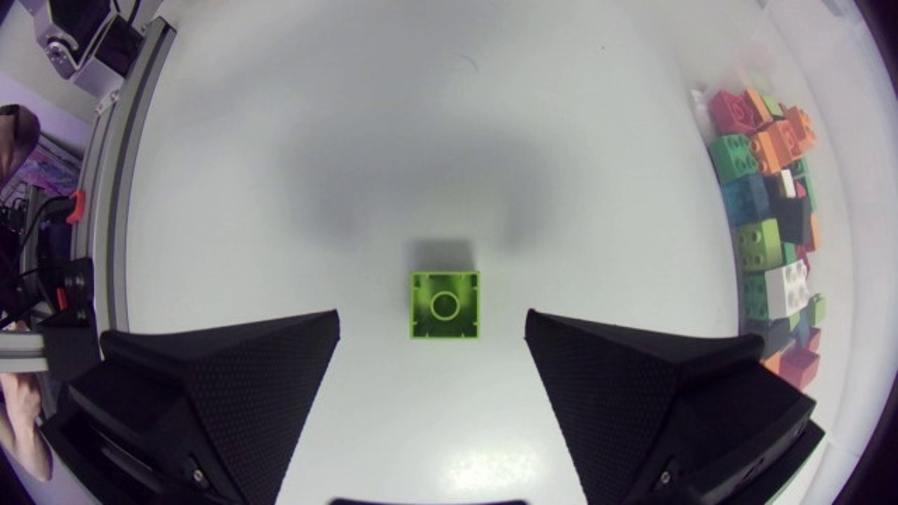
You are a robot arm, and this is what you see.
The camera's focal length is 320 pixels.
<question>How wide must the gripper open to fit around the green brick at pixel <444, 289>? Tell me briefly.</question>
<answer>About 3.1 centimetres, judging by the image.</answer>
